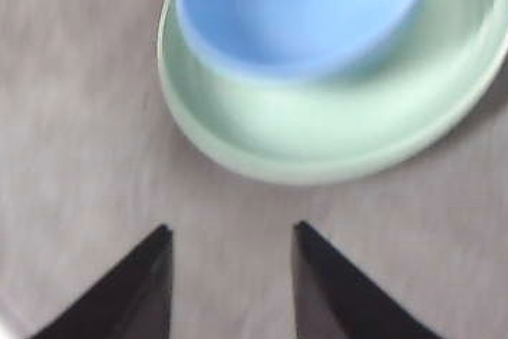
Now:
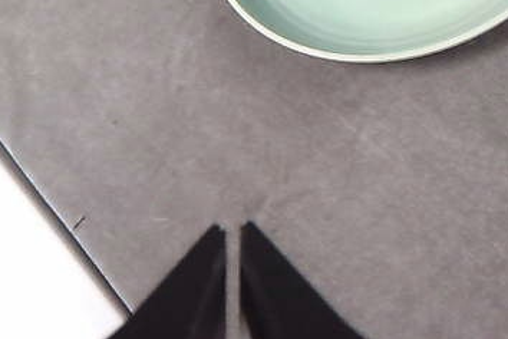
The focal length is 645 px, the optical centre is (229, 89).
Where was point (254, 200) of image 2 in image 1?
[233, 322]
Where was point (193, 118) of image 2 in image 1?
hidden
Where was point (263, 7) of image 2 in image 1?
[225, 127]
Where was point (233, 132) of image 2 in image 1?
[208, 256]
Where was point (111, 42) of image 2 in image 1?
[82, 175]
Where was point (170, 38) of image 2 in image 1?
[139, 165]
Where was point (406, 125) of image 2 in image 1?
[377, 232]
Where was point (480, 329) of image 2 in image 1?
out of view
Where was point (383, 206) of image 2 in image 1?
hidden
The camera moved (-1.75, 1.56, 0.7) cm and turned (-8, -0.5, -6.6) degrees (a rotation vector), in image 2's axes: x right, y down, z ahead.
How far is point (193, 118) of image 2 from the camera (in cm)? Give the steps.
Match in image 1: hidden, so can't triangulate
Depth by eye: about 36.1 cm
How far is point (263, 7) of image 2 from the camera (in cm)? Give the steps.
Match in image 1: (225, 127)
Lens distortion: small
With the camera's turn undone = (225, 127) rotated by (8, 0.5, 6.6) degrees = (231, 37)
Shift in x = 231 - 263 = -32 px
Pixels from centre = 231 - 229 = 2 px
Depth = (focal length * move right - pixels from centre * move ahead) / shift = (645 * (-1.75) - 2 * 0.7) / (-32) = (-1128.75 - 1.4) / (-32) = -1130.15 / (-32) = 35.3 cm
